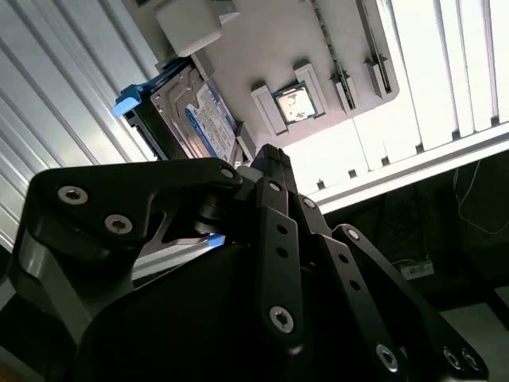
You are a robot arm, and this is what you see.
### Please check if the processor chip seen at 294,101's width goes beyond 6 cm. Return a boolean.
false

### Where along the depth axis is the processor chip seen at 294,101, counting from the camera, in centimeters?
Approximately 32.1 cm.

